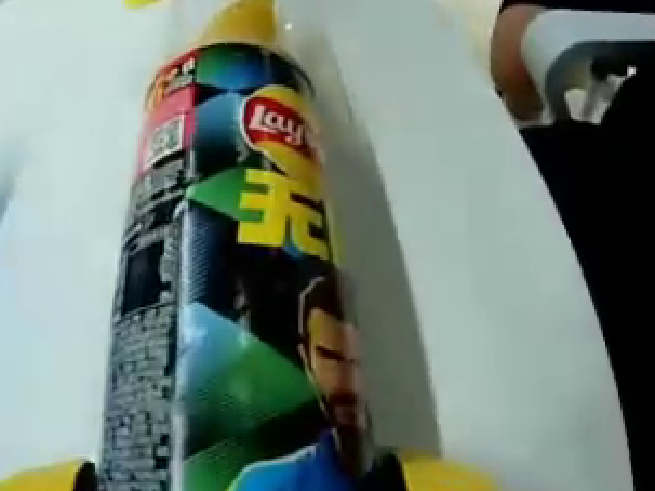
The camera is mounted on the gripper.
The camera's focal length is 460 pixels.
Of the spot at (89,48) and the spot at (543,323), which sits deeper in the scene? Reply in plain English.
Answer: I think the spot at (89,48).
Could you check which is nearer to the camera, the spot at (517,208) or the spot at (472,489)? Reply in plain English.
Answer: It's the spot at (472,489).
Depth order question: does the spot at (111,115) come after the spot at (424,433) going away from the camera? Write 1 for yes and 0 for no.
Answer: 1
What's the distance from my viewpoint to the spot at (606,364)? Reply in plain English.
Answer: 0.131 meters.
